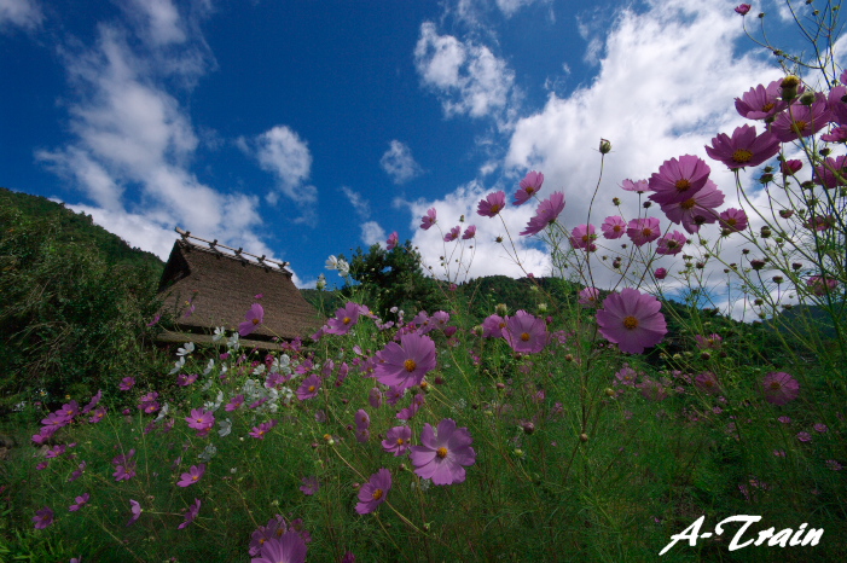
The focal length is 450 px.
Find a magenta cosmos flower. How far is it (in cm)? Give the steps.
Position in the image: (743, 147)
Endpoints: (706, 151), (778, 145)
Span in pixels = √((778 - 706)² + (151 - 145)²) = 72 px
True span ≈ 7.5 cm
Distance = focal length × true span / span in pixels = 450 × 7.5 / 72 = 46.9 cm
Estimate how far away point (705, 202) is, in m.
0.47
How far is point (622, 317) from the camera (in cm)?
45.7
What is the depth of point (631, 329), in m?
0.46
